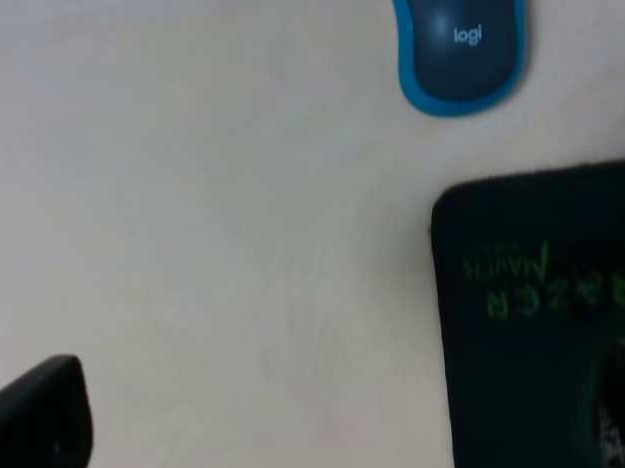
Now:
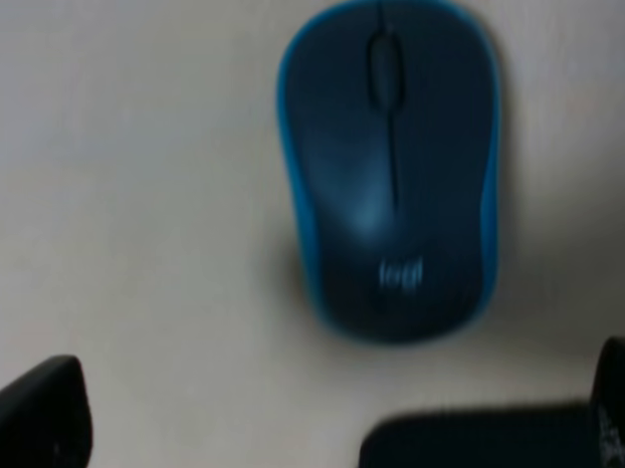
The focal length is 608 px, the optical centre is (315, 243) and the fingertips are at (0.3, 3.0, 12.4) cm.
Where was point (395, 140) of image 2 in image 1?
out of view
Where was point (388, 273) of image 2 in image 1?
[459, 35]
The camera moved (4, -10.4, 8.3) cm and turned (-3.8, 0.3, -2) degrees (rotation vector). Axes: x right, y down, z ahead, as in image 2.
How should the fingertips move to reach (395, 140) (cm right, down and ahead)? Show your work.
Same point in image 1: out of view, so can't triangulate
Estimated depth ≈ 15.0 cm
Right of the camera = (x − centre x) × depth ÷ focal length = (395 − 315) × 15.0 ÷ 608 = 2.0 cm
Down from the camera = (y − centre y) × depth ÷ focal length = (140 − 243) × 15.0 ÷ 608 = -2.5 cm
From the fingertips = (right, down, depth) − fingertips = (2.0, -2.5, 15.0) − (0.3, 3.0, 12.4) = (1.7, -5.5, 2.6) cm
Would closing now pinch that exact spot? no
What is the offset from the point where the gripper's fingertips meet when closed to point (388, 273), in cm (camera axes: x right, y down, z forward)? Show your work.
Same point in image 1: (459, 35)
Lens distortion: small
Corrected for the turn = (459, 35) rotated by (3.8, -0.3, 2) degrees = (467, -6)
Disparity in y = -6 − 273 = -279 px
Pixels from centre = -6 − 243 = -249 px
Depth = (focal length × move down − pixels from centre × move ahead) ÷ disparity = (608 × (-10.4) − (-249) × 8.3) ÷ (-279) = (-6323.2 − (-2066.7)) ÷ (-279) = -4256.5 ÷ (-279) = 15.3 cm
Right of the camera = (x − centre x) × depth ÷ focal length = (388 − 315) × 15.3 ÷ 608 = 1.8 cm
Down from the camera = (y − centre y) × depth ÷ focal length = (273 − 243) × 15.3 ÷ 608 = 0.8 cm
From the fingertips = (right, down, depth) − fingertips = (1.8, 0.8, 15.3) − (0.3, 3.0, 12.4) = (1.5, -2.2, 2.9) cm
Would closing now pinch that exact spot? no
